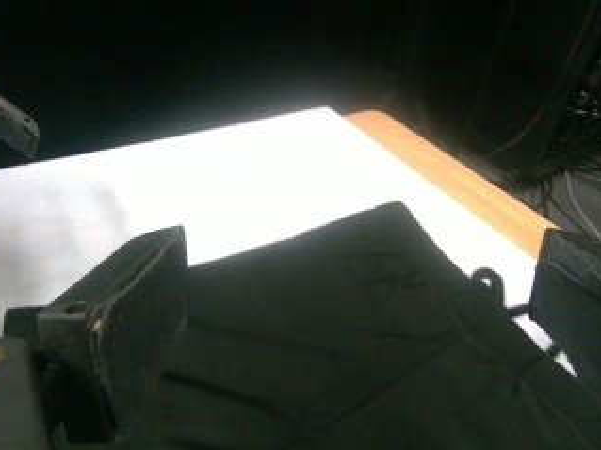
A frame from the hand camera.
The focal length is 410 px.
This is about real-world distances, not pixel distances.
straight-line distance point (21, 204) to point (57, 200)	1.1 in
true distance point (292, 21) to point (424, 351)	22.2 in
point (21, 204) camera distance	14.9 in
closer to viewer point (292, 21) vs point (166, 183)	Point (166, 183)
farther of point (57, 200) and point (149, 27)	Point (149, 27)
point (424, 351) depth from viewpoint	10.6 in
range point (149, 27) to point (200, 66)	3.3 in
